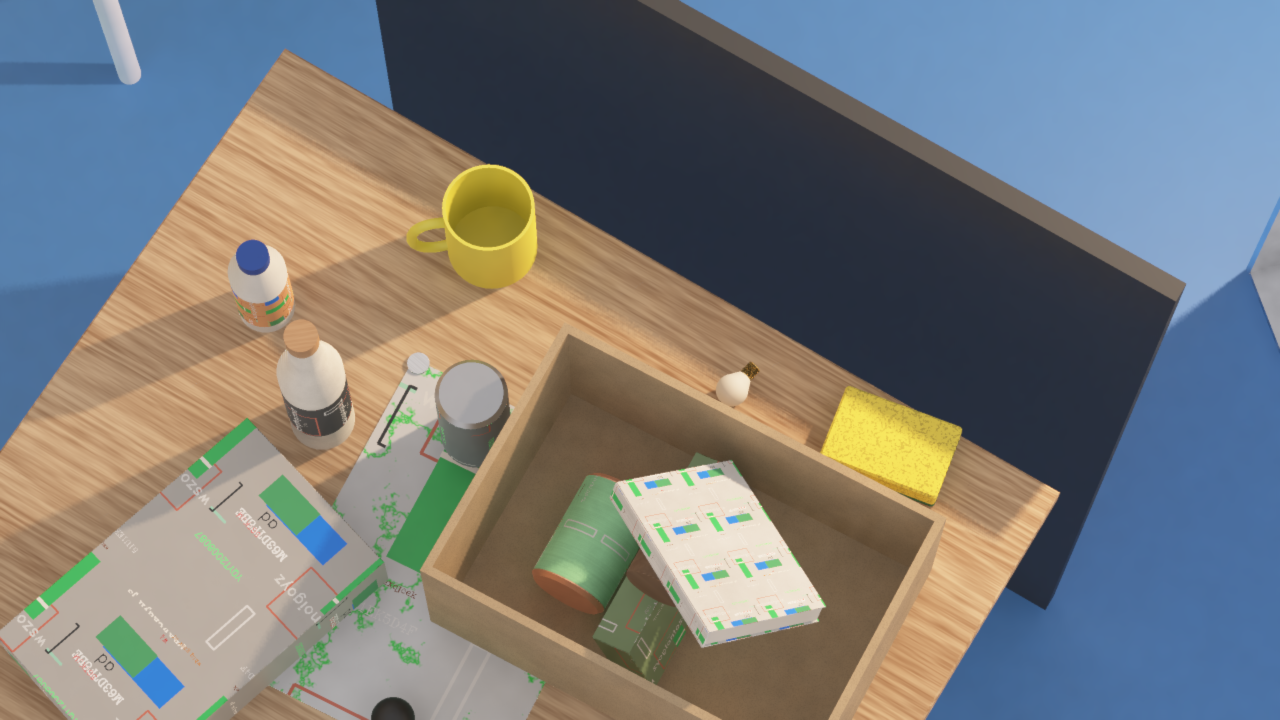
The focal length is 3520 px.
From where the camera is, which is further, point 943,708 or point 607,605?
point 943,708

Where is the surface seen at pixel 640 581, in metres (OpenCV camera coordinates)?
(0.000, 0.194, 3.087)

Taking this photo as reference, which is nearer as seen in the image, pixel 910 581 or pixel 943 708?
pixel 910 581

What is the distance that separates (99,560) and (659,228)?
0.823 m

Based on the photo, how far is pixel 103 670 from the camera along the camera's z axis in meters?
3.133

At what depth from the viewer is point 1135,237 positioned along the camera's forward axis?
4.279 m

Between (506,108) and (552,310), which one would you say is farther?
(506,108)

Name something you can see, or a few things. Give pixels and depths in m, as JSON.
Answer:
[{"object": "mug", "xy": [485, 227], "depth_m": 3.332}, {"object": "can", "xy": [471, 410], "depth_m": 3.146}]

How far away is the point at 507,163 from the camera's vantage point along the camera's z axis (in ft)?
12.546

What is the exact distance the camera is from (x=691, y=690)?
3.184 meters

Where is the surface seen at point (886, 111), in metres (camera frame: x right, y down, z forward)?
(0.304, -0.306, 4.333)

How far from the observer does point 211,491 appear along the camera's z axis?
3188 millimetres

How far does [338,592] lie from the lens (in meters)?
3.157

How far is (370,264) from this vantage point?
130.86 inches

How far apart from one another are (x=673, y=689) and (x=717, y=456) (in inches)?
8.53

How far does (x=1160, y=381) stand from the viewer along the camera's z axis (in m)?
4.218

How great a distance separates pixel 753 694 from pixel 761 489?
0.192 metres

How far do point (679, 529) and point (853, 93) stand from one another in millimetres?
1404
